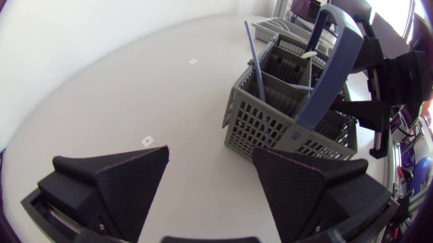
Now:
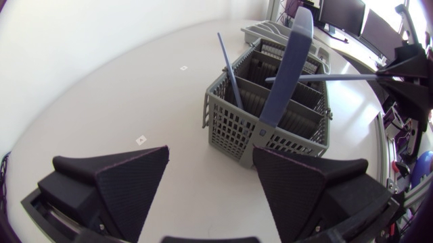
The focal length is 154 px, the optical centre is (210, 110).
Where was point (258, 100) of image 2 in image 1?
[283, 99]
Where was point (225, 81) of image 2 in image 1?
[251, 76]
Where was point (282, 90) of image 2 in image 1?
[328, 89]
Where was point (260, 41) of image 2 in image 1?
[279, 36]
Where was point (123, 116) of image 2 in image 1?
[126, 112]
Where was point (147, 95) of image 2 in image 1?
[152, 89]
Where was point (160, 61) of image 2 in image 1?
[166, 54]
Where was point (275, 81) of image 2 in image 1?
[322, 79]
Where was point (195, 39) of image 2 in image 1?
[203, 32]
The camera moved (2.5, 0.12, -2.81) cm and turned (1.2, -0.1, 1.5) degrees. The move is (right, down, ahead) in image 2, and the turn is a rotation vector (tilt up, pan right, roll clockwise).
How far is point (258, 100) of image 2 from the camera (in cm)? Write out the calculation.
Same point in image 1: (283, 99)
Lens distortion: too large to triangulate
Depth by eye ≈ 20.2 cm
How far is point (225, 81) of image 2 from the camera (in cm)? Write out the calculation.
Same point in image 1: (251, 76)
Lens distortion: small
With the camera's turn undone = (251, 76) rotated by (-1.2, 0.1, -1.5) degrees = (250, 78)
Parallax in x = 250 - 225 = 25 px
Pixels from centre = 250 - 210 = 40 px
Depth = (focal length × move right - pixels from centre × move ahead) / parallax = (154 × 2.5 - 40 × (-2.81)) / 25 = (385 - (-112.4)) / 25 = 497.4 / 25 = 19.9 cm
